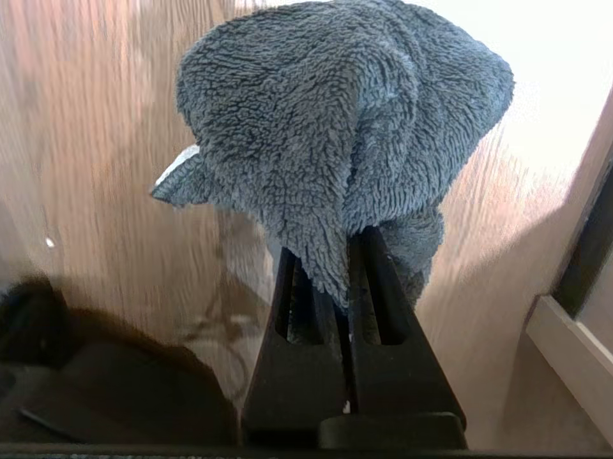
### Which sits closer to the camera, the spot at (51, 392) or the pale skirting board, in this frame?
the spot at (51, 392)

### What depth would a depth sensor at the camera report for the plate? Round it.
not visible

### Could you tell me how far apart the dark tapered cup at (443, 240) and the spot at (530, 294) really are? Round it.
dark tapered cup not visible

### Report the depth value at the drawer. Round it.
no drawer in view

